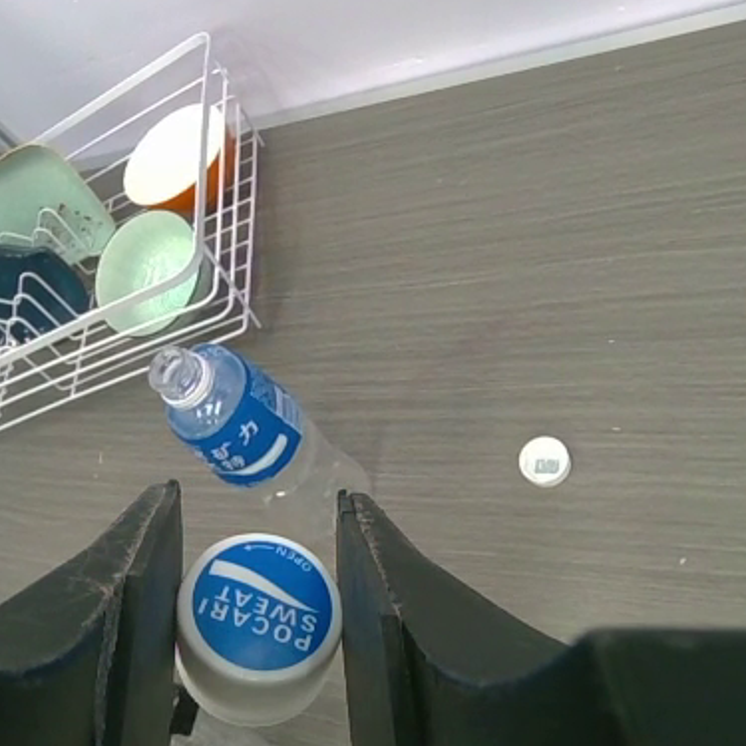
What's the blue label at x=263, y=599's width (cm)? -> 2.3 cm.
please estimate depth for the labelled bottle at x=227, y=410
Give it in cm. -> 42.5 cm.
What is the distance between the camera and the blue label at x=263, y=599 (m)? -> 0.130 m.
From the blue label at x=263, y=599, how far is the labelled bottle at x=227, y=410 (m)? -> 0.297 m.
